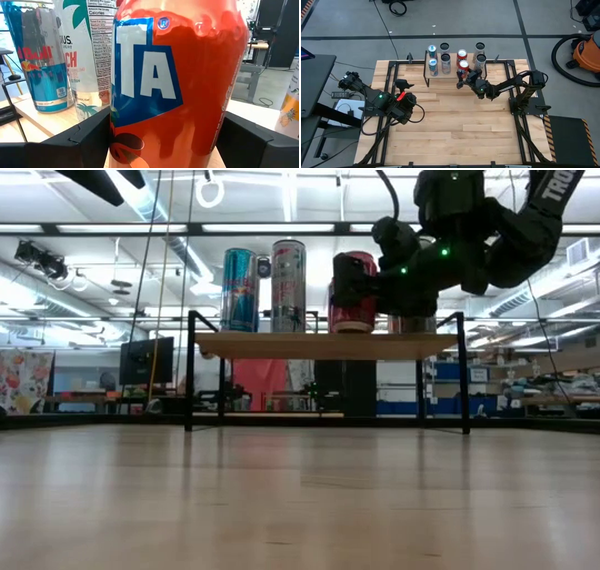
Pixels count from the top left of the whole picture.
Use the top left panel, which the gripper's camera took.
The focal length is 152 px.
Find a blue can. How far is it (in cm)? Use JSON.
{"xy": [44, 65], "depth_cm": 17.8}
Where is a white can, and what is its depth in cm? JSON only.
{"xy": [86, 55], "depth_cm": 13.7}
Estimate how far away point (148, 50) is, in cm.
5.6
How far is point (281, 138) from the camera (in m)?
0.060
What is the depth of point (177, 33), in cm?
5.2
